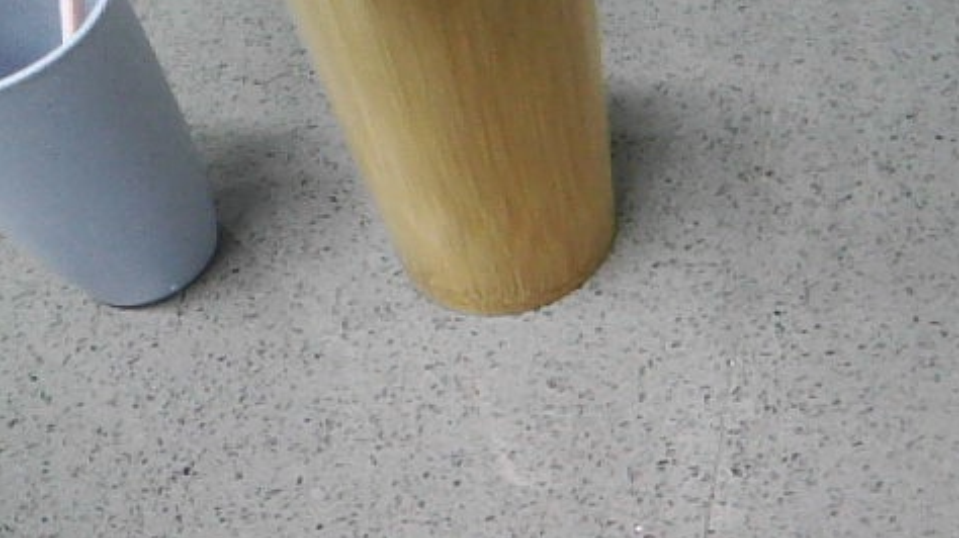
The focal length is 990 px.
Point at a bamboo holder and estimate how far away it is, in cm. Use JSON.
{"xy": [454, 43], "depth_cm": 24.0}
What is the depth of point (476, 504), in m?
0.298
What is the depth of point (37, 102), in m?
0.270
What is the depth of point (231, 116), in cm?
40.6
